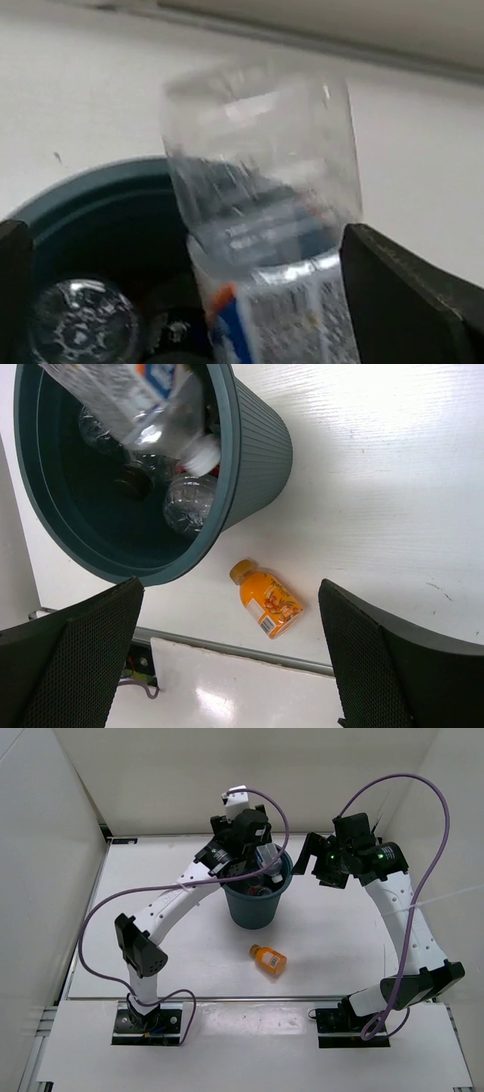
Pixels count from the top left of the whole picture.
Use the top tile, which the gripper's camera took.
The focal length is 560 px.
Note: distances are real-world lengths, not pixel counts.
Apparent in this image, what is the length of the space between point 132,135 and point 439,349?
0.46 meters

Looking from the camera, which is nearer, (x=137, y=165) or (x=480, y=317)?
(x=480, y=317)

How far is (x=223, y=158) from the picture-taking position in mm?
214

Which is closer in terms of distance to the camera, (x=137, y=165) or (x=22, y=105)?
(x=137, y=165)

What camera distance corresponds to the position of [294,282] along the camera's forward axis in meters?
0.21

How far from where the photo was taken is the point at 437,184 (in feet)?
1.95

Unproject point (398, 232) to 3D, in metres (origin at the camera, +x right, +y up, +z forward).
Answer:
(0.152, -0.049, 0.560)

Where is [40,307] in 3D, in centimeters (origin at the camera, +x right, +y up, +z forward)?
(-9.5, -5.9, 25.9)

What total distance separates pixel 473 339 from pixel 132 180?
19.8cm

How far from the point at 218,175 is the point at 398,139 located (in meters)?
0.43

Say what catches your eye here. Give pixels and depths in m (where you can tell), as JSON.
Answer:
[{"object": "bin", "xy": [92, 198], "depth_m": 0.252}, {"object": "clear bottle", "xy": [274, 297]}]

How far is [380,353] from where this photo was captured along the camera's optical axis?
4.71 inches

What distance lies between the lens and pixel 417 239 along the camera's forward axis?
1.848 ft

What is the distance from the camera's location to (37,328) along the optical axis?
0.26m

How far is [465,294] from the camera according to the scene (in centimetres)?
9.7

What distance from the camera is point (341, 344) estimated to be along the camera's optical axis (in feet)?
0.73

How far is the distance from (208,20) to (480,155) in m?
0.33

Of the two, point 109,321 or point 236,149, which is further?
point 109,321
